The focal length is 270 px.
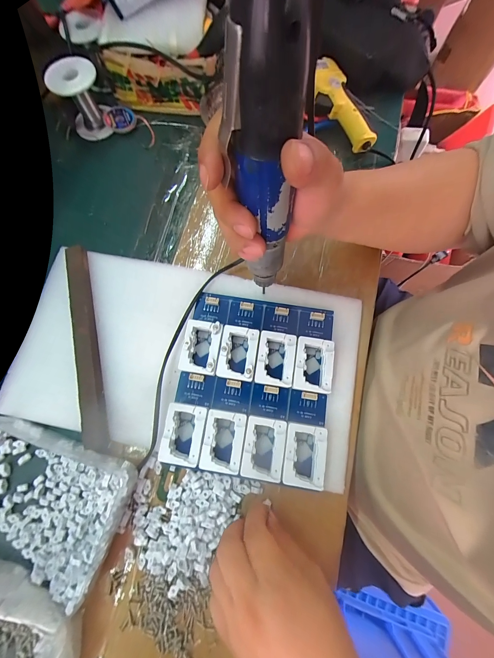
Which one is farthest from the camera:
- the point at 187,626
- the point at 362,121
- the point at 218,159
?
the point at 362,121

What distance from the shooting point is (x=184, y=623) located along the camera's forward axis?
248mm

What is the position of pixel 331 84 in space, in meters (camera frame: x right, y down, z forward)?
(0.116, -0.337, 0.366)

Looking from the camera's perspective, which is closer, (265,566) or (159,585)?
(265,566)

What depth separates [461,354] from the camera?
9.41 inches

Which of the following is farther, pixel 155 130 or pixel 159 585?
pixel 155 130

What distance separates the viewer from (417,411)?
24.8cm

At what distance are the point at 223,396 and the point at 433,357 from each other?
0.697 ft

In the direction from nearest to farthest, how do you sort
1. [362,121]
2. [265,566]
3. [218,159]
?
1. [218,159]
2. [265,566]
3. [362,121]

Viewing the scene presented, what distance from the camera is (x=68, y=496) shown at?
27.2 cm

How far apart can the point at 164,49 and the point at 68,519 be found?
56.4cm

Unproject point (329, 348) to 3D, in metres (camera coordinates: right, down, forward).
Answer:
(0.089, 0.021, 0.287)

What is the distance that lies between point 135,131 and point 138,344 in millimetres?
333

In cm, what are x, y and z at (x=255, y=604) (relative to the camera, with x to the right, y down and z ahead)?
(0.6, 19.6, 18.8)

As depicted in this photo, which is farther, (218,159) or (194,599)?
(194,599)

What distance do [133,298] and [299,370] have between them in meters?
0.21

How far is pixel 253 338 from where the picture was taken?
0.29 meters

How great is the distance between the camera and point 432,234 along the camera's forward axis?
0.29 meters

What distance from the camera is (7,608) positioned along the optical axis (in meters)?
0.21

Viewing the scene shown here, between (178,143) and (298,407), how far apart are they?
41.0 centimetres

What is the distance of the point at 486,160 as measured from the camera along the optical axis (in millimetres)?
251

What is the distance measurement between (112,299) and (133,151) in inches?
9.37

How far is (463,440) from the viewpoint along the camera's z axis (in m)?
0.22
